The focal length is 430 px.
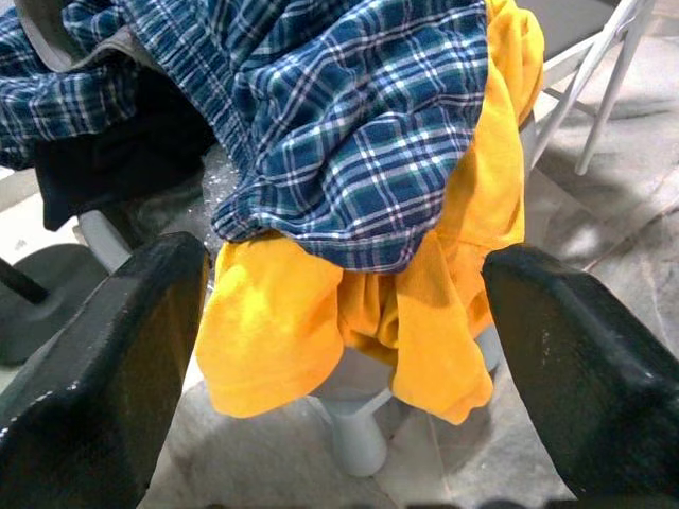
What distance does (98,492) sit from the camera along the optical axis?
0.06m

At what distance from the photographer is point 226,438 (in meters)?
0.77

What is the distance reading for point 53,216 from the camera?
28.7 cm

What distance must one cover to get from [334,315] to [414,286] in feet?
0.13

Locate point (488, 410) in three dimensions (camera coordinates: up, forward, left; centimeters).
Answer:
(-27.8, 74.0, -25.7)

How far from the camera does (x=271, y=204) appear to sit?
182 millimetres

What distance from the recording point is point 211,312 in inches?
7.89

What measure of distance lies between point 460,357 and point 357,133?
0.12m

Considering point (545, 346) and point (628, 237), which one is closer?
point (545, 346)

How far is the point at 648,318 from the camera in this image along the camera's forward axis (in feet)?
2.67

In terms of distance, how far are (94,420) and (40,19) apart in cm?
34.2

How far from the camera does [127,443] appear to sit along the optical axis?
0.210 feet

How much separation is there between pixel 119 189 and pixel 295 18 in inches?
7.24

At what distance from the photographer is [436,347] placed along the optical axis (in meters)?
0.21

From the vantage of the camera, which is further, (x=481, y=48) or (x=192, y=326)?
(x=481, y=48)

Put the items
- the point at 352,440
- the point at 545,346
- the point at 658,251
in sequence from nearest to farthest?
the point at 545,346
the point at 352,440
the point at 658,251

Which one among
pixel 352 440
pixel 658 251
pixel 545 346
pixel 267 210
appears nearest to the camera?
pixel 545 346

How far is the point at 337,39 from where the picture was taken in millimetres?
163

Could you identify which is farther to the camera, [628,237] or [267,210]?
[628,237]

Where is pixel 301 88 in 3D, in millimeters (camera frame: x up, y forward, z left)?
(62, 166, 14)

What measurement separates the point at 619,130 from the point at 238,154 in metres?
1.20

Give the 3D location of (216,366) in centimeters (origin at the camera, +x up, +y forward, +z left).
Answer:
(-5.4, 20.0, 5.6)

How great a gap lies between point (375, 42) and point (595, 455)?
15.7 centimetres
